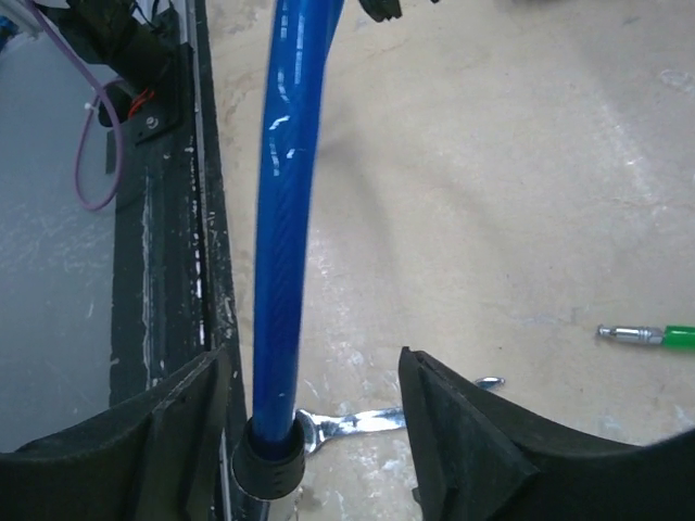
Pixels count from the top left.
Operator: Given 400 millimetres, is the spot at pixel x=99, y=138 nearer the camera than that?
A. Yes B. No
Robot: B
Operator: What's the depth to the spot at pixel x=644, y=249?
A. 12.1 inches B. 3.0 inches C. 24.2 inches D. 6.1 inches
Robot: A
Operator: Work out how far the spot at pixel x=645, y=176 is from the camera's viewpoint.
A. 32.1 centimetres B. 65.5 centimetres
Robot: A
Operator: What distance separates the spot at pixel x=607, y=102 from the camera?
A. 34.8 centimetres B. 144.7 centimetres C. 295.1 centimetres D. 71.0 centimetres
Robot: A
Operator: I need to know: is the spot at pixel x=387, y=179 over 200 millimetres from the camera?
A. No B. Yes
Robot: B
